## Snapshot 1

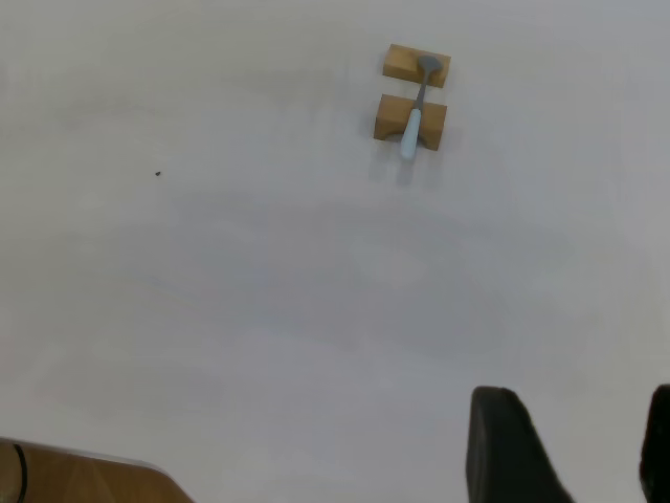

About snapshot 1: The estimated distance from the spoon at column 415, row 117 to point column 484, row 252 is 13 cm.
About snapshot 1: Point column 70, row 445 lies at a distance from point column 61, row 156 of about 26 cm.
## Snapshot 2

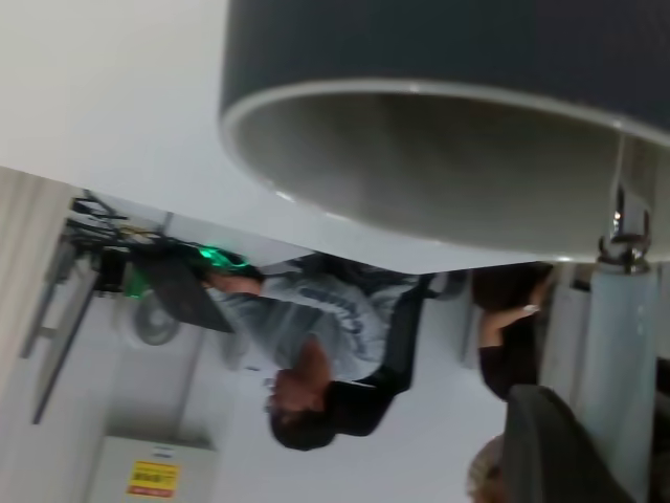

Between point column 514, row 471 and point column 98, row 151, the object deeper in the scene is point column 98, row 151.
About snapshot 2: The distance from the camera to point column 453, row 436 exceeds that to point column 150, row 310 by 52 cm.
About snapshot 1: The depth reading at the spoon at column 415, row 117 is 56 cm.
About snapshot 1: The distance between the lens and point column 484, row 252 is 53 cm.
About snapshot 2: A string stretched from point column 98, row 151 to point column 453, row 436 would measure 327 cm.
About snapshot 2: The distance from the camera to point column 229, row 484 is 316 cm.
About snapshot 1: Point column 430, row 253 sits 53 cm from the camera.
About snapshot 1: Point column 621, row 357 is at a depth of 49 cm.
